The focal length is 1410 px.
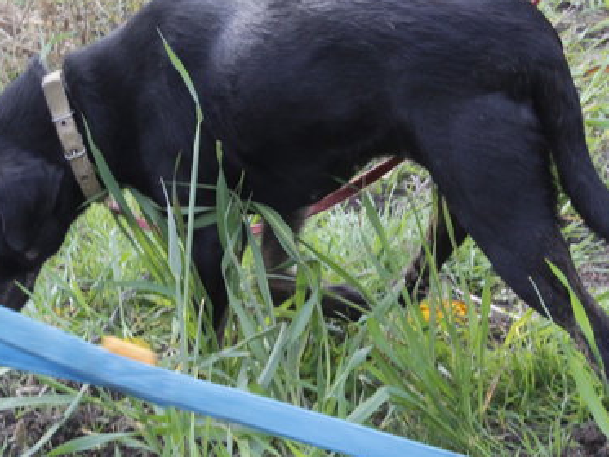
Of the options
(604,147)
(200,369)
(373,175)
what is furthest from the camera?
(604,147)

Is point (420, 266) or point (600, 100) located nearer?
point (420, 266)

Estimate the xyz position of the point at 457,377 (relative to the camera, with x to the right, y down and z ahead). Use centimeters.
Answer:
(30, 29, 278)

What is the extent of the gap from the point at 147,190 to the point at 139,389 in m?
1.97

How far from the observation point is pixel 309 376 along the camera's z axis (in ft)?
9.81

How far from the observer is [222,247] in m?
3.05

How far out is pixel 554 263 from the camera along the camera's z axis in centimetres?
275

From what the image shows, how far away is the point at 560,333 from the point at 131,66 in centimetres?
114

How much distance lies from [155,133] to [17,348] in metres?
1.85

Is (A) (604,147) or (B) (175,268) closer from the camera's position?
(B) (175,268)

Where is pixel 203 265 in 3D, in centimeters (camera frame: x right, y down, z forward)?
(-22, 8, 305)

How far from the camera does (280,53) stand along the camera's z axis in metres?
3.02

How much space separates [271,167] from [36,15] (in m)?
1.75

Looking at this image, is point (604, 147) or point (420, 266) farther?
point (604, 147)

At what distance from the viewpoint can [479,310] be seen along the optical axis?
311 centimetres

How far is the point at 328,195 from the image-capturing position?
3.27 meters

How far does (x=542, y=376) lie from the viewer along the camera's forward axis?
293 cm

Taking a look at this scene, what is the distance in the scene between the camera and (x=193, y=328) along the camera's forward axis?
3.02m

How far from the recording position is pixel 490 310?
3211mm

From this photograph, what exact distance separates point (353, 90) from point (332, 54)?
3.6 inches

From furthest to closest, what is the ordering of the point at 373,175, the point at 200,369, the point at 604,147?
the point at 604,147, the point at 373,175, the point at 200,369

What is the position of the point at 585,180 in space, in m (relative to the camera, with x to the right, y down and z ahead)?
(0.58, -0.10, 2.91)

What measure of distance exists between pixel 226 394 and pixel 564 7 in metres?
3.72
